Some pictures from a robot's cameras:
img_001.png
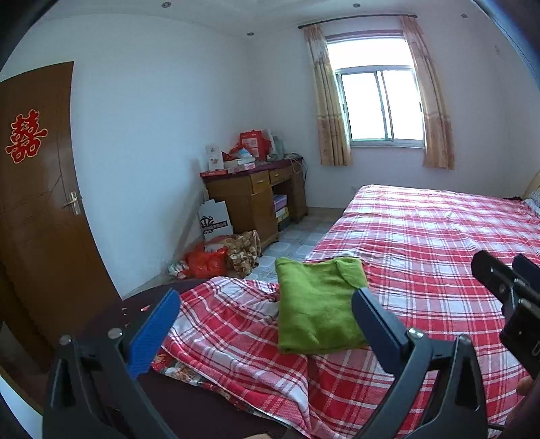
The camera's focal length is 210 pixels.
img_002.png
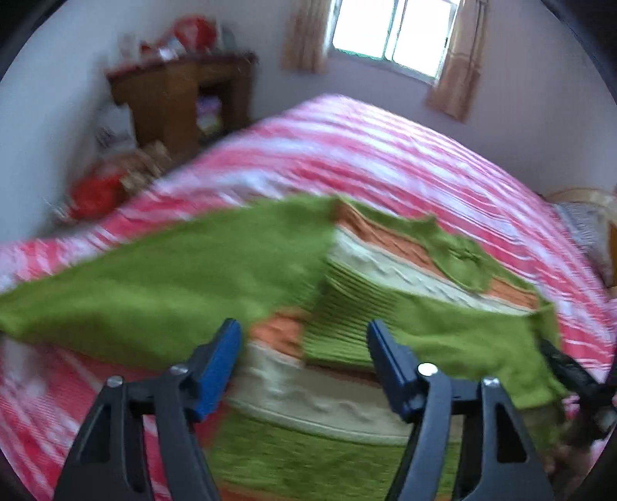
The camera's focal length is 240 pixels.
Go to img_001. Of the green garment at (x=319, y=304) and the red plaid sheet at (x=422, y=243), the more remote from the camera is the red plaid sheet.
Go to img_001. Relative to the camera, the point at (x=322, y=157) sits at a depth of 7.2 feet.
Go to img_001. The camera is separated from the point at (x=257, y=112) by 8.0 feet.
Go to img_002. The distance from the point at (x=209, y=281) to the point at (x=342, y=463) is 0.5 feet.
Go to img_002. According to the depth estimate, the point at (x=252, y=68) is 4.8 feet from the camera.
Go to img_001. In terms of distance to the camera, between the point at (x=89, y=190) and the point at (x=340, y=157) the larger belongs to the point at (x=340, y=157).
